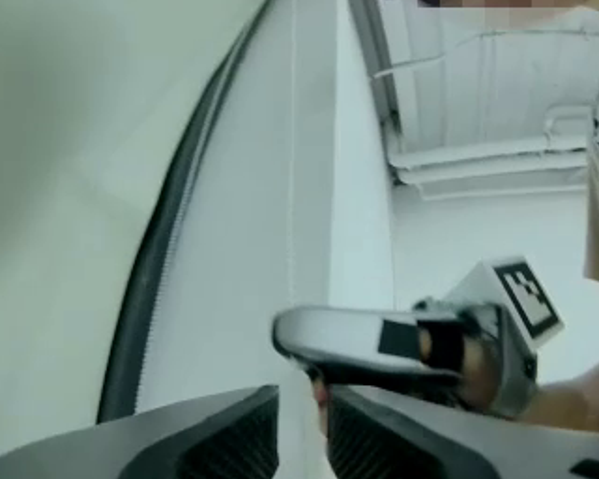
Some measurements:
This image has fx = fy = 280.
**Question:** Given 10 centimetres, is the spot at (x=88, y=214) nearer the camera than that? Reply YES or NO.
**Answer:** NO.

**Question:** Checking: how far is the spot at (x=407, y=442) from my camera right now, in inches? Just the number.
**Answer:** 2.5

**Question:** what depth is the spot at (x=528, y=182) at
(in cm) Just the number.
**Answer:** 169.8

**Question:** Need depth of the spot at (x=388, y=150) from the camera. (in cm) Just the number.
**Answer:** 172.0

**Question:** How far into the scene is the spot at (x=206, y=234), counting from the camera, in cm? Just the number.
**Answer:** 36.9

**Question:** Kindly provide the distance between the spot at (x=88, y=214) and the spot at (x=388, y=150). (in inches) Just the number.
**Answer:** 68.0

